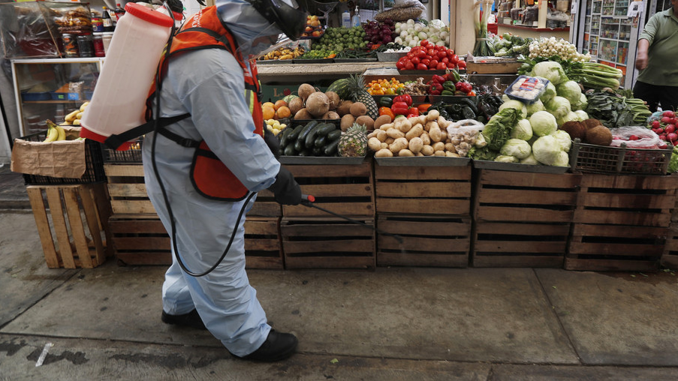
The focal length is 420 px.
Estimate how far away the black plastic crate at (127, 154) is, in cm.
365.2
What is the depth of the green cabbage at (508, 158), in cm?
347.7
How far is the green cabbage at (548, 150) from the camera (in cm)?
340.0
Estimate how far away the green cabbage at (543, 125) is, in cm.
365.4
